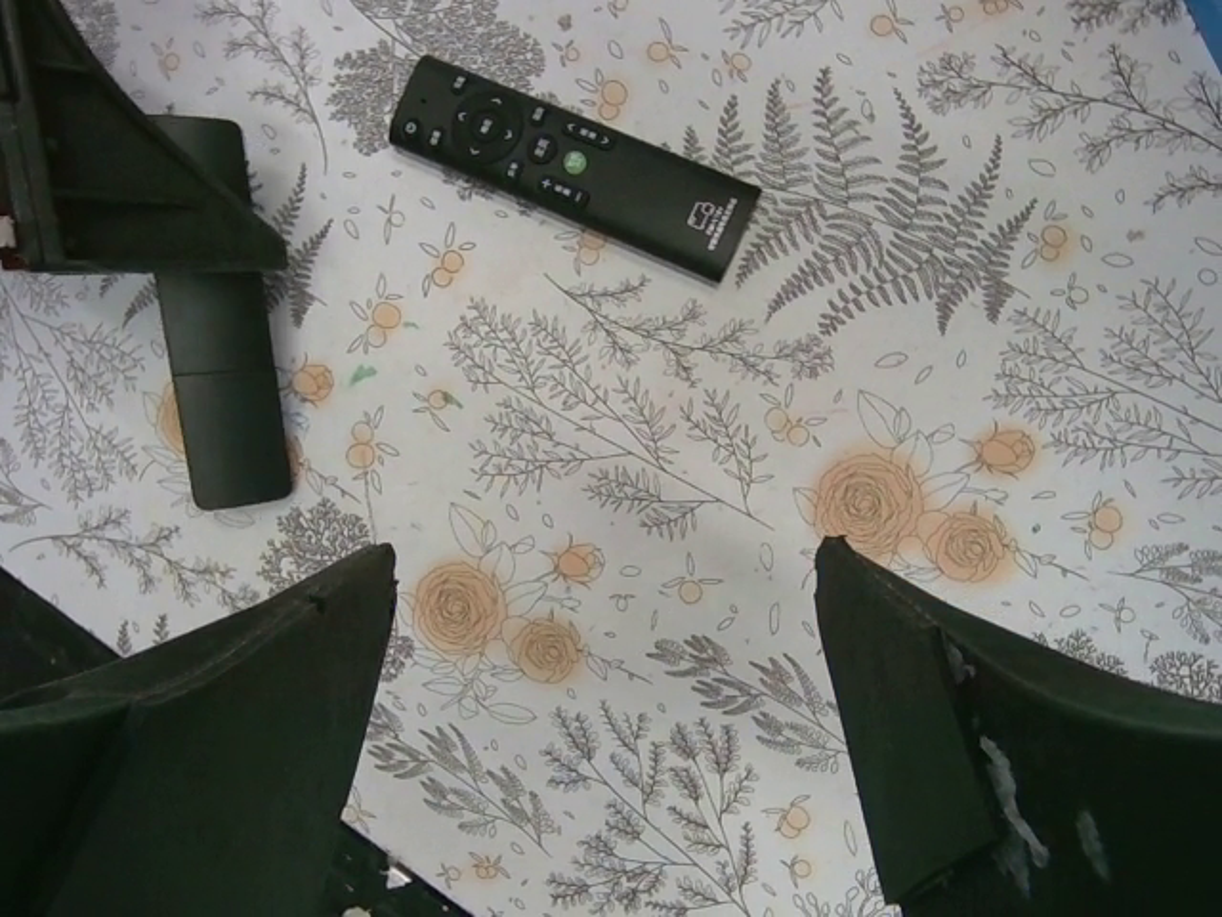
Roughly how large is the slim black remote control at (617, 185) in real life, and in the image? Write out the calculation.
Physical size ≈ 15.0 cm
Edges: (404, 96), (740, 236)
Apparent size = √((740 − 404)² + (236 − 96)²) = 364 px
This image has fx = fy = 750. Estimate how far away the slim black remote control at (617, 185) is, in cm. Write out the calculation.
Distance from the camera = focal length × physical size ÷ apparent size = 750 × 15.0 ÷ 364 = 30.9 cm
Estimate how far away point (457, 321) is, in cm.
31.6
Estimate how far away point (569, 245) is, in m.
0.309
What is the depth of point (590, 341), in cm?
30.8
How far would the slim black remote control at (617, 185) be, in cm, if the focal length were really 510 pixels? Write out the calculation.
Distance from the camera = focal length × physical size ÷ apparent size = 510 × 15.0 ÷ 364 = 21.0 cm
